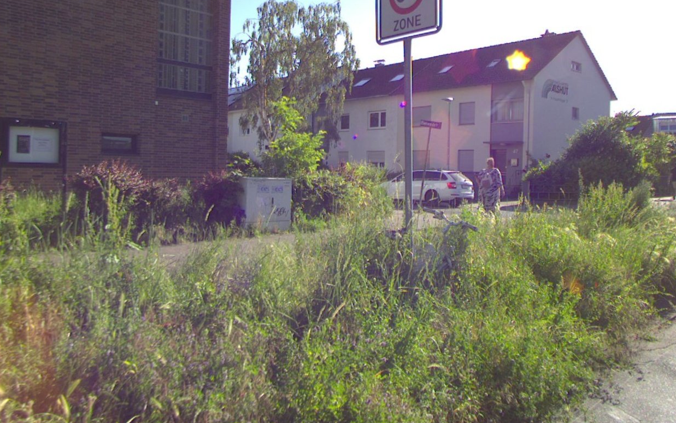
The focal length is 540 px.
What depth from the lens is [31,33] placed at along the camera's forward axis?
36.4 ft

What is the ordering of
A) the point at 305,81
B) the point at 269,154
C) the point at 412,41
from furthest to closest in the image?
the point at 305,81 > the point at 269,154 > the point at 412,41

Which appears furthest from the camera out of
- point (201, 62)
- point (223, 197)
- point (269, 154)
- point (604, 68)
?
point (604, 68)

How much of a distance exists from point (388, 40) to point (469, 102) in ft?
96.5

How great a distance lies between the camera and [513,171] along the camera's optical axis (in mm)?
30838

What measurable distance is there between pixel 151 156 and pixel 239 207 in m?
4.30

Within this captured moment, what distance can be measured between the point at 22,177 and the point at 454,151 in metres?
26.3

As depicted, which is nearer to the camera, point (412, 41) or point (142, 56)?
point (412, 41)

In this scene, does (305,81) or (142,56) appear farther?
(305,81)

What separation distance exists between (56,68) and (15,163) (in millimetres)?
4478

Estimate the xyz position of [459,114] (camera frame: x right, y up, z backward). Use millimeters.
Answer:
(7305, 5660, -33115)

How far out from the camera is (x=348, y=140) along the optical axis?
40.3 metres

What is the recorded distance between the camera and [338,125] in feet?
135

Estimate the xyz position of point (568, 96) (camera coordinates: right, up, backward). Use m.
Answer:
(13.25, 6.46, -31.93)

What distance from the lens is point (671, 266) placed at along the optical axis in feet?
21.5

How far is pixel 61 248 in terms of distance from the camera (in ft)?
26.7

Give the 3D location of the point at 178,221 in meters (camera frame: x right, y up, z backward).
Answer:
(-2.87, -0.17, -9.60)

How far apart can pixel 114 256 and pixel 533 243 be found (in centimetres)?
552

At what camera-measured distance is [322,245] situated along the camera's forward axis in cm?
678

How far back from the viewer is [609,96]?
35.6 meters

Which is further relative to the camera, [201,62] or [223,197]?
[201,62]

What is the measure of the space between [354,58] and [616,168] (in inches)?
609

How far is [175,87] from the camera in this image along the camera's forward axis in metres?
13.8
